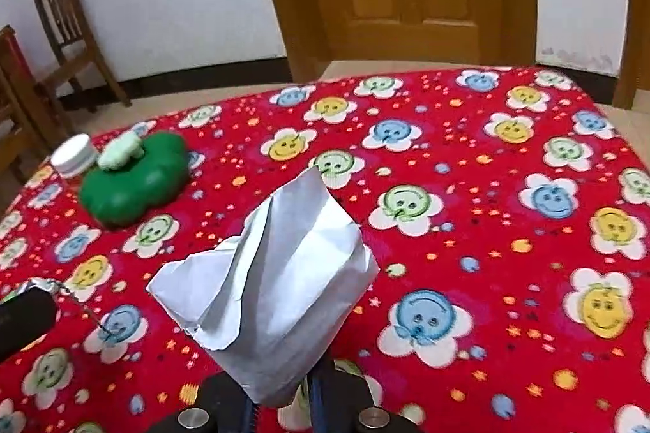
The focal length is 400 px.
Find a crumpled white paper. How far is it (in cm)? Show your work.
Pixel: (278, 276)
Endpoints: (204, 350), (361, 234)
Size in the image = √((361 - 204)² + (350 - 234)²) = 195 px
True size ≈ 4.4 cm
Distance from the camera = focal length · true size / size in the image = 400 · 4.4 / 195 = 9.0 cm
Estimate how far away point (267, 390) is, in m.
0.09
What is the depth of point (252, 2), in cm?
136.0
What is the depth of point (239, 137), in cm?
29.8
